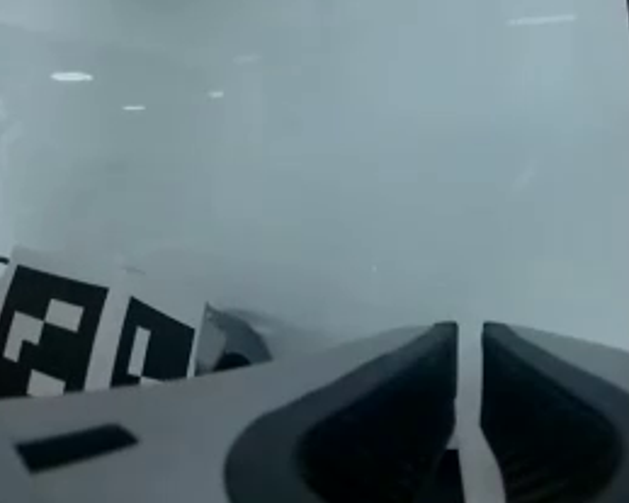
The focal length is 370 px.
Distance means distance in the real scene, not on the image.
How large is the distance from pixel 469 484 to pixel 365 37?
29.7 cm

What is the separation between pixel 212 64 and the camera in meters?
0.246

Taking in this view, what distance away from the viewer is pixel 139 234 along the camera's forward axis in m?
0.324

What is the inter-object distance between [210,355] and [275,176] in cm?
11.2

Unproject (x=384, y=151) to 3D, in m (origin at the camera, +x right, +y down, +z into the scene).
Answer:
(0.038, -0.056, 0.205)

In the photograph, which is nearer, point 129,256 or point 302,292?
point 302,292

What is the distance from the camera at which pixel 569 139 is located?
154mm

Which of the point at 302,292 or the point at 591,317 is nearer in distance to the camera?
the point at 591,317

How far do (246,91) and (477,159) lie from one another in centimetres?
15.6

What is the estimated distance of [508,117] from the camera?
0.166 meters

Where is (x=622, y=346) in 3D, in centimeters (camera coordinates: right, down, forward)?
(17.3, 7.0, 17.3)

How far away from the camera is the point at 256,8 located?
0.719 ft

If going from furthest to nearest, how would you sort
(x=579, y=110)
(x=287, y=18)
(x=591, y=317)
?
(x=287, y=18) → (x=591, y=317) → (x=579, y=110)

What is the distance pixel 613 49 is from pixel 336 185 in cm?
18.0

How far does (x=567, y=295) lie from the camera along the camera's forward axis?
0.590 feet

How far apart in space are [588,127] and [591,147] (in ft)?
0.036

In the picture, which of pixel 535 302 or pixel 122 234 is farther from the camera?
pixel 122 234

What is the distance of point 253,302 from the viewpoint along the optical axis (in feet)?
0.927

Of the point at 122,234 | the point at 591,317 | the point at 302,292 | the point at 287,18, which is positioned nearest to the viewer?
the point at 591,317

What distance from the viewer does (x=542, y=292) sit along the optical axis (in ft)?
0.611

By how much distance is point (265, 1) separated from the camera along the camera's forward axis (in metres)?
0.214

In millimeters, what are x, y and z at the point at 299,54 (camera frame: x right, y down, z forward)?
(-15, -118, 213)

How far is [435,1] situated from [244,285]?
227 millimetres
